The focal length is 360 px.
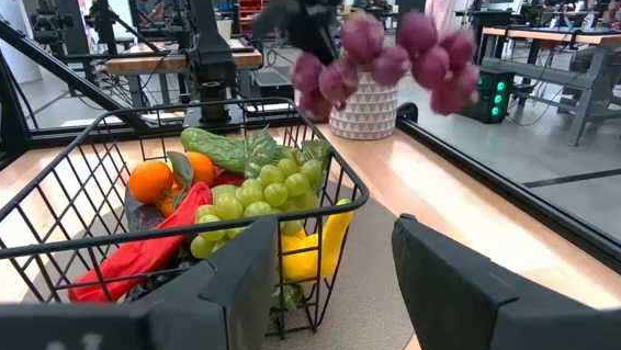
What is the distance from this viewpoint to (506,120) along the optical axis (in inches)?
159.11

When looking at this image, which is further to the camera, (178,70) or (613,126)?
(613,126)

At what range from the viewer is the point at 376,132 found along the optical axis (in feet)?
2.244

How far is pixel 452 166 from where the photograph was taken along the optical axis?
580 mm

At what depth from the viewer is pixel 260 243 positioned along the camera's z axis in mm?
83

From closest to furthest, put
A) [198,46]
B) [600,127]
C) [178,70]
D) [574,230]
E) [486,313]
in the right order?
[486,313], [574,230], [198,46], [178,70], [600,127]

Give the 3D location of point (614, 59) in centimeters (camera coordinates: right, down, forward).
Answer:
(284.6, -107.7, 333.3)

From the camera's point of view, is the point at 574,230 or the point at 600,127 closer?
the point at 574,230

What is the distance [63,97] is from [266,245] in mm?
3954

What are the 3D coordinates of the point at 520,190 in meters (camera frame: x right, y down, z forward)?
(0.274, 0.020, 0.465)

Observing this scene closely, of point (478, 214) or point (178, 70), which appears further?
point (178, 70)

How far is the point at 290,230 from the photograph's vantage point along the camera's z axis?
25.3cm

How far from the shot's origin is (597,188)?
257.0cm

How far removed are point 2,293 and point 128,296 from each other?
0.500 ft

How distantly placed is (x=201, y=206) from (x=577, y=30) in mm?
4022

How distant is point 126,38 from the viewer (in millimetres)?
2218

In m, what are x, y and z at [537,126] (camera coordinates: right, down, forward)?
(2.431, -0.518, 3.821)

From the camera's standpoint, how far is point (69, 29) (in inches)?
71.52

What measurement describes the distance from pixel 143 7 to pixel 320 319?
3.036 metres

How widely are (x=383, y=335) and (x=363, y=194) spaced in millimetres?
124

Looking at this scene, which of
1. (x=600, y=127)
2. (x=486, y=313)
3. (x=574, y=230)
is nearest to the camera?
(x=486, y=313)

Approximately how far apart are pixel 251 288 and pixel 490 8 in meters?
4.817

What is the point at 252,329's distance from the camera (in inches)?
2.95
